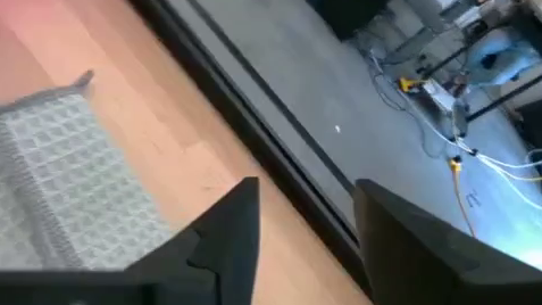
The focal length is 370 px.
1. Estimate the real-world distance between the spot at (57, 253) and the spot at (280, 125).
145.6 centimeters.
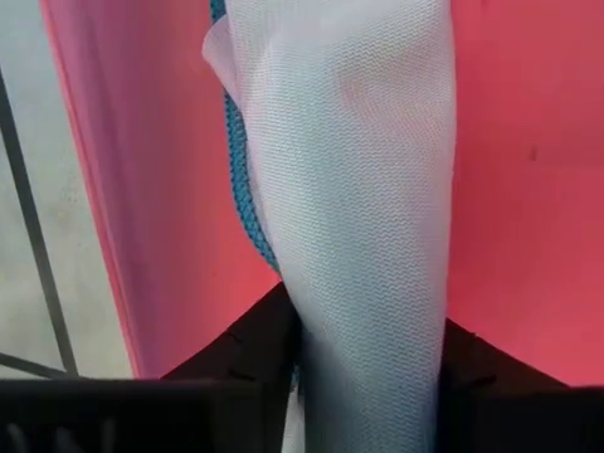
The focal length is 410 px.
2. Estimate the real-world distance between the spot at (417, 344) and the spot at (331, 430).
2.4 centimeters.
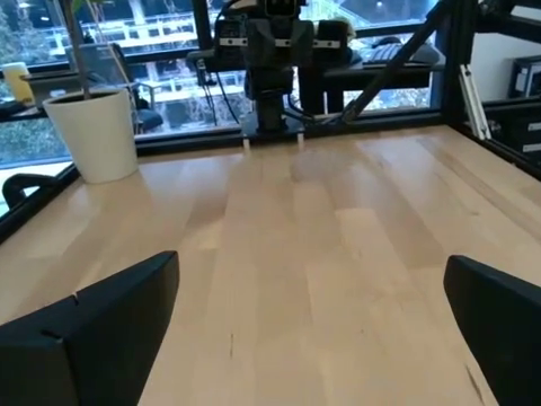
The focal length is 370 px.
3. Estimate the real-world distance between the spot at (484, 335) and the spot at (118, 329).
8.6 centimeters.
